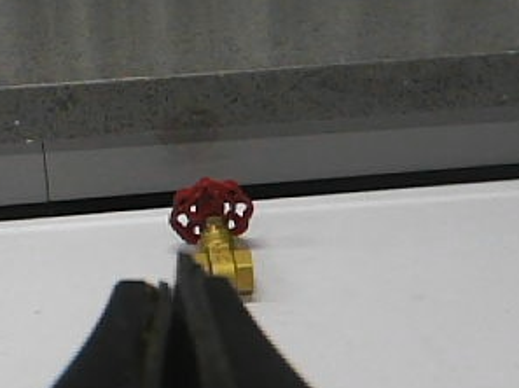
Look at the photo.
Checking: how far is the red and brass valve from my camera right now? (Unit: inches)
Approximately 20.6 in

